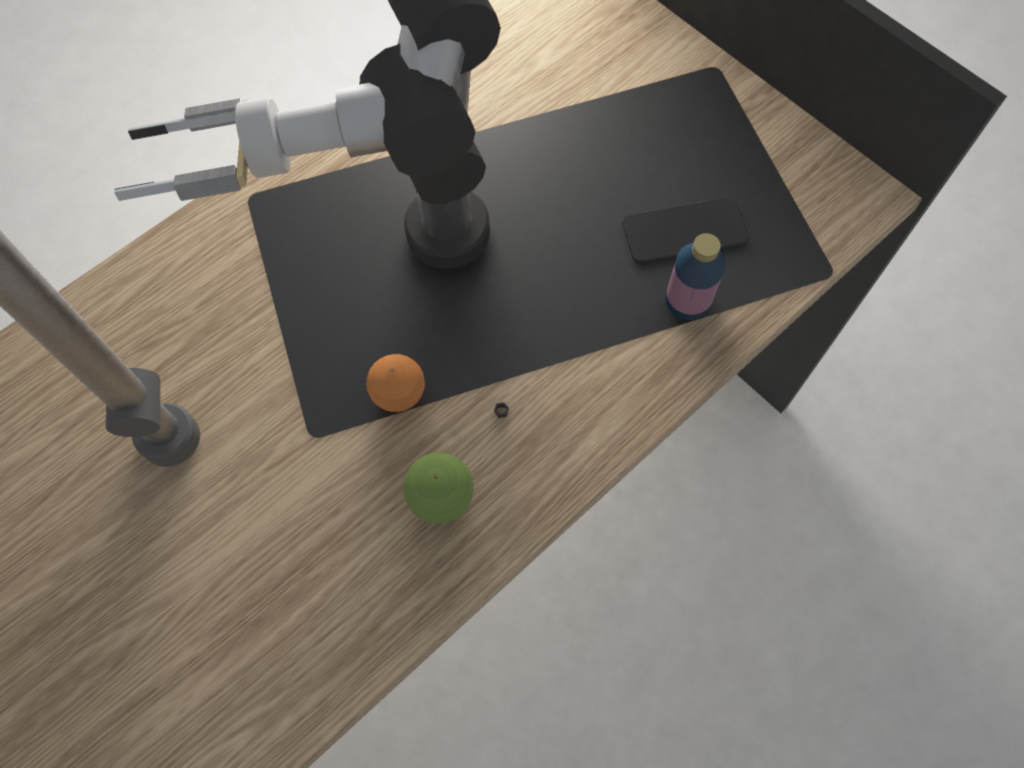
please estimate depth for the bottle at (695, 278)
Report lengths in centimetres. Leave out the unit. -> 103.9
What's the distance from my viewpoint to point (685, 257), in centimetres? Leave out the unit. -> 104.0
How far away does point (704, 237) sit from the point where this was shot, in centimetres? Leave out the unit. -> 102.1
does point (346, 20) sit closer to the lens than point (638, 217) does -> no
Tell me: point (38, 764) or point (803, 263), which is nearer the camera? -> point (38, 764)
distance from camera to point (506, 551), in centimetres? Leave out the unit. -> 100.8
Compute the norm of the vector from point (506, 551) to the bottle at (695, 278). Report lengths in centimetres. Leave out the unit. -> 38.2
